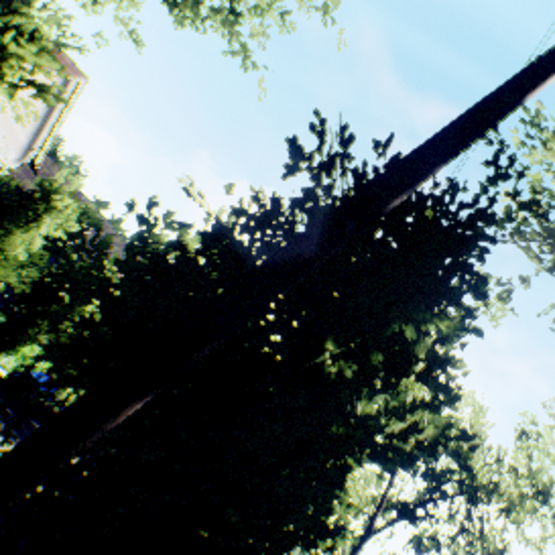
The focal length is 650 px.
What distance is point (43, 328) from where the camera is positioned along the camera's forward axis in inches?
1144

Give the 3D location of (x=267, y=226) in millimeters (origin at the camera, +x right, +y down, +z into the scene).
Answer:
(-26, -489, 6124)

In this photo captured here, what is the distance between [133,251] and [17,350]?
3252 cm

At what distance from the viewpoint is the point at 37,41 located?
16.9 metres

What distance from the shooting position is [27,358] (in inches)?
1492

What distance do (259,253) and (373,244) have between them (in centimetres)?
119

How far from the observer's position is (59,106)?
4244 centimetres

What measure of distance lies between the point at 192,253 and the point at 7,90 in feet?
38.7

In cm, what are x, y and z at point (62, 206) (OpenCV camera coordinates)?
(-648, -240, 2285)

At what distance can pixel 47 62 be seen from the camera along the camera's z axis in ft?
52.6

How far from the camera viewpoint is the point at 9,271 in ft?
75.0

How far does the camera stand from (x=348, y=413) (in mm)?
5611

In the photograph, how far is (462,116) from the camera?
4057 millimetres

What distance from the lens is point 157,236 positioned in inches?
251

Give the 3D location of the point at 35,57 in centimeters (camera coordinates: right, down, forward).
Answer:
(-517, -503, 1605)
